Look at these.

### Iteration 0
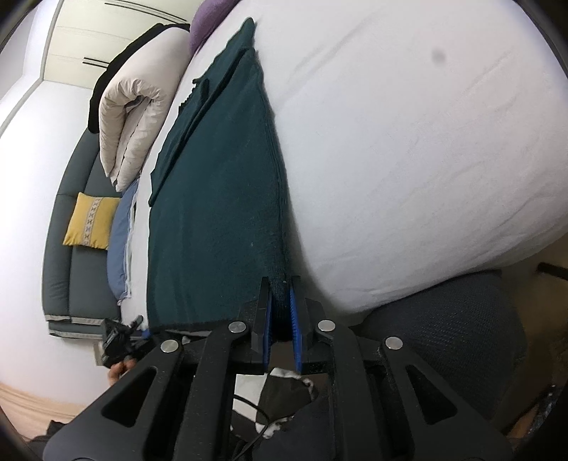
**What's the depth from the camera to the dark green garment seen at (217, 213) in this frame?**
8.4 inches

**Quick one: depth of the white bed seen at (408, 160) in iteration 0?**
3.6 inches

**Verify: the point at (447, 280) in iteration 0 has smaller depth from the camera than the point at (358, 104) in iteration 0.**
Yes


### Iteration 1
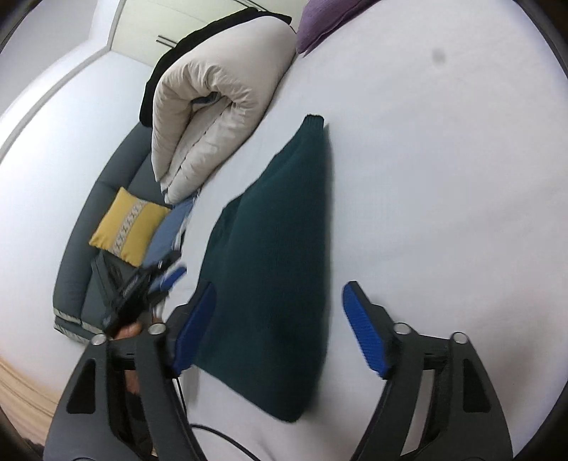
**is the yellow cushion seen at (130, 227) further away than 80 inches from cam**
No

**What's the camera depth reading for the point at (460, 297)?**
2.4 inches

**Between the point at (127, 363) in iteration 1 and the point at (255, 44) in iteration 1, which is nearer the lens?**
The point at (127, 363) in iteration 1

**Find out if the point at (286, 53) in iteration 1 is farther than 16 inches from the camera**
Yes

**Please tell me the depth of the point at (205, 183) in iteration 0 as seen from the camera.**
9.8 inches

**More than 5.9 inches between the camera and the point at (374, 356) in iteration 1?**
No

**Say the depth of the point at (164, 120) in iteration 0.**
31.7 inches

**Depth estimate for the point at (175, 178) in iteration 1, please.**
26.5 inches

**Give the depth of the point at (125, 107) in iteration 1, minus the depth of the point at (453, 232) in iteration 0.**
62.2 inches

